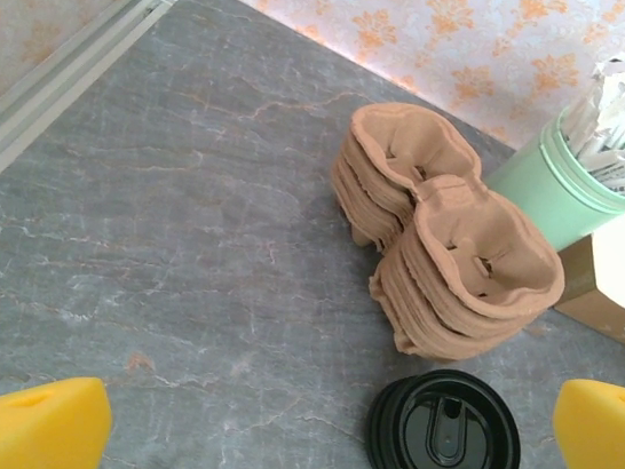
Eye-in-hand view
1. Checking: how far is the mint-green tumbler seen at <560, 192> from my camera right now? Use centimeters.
37.2 cm
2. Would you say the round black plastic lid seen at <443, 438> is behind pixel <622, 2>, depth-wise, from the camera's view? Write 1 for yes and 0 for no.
0
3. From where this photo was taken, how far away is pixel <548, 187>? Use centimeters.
37.8 cm
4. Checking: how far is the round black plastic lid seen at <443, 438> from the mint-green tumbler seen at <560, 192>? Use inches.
8.7 in
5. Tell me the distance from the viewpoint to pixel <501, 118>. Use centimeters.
58.8 cm
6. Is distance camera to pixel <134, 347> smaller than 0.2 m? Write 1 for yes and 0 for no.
0
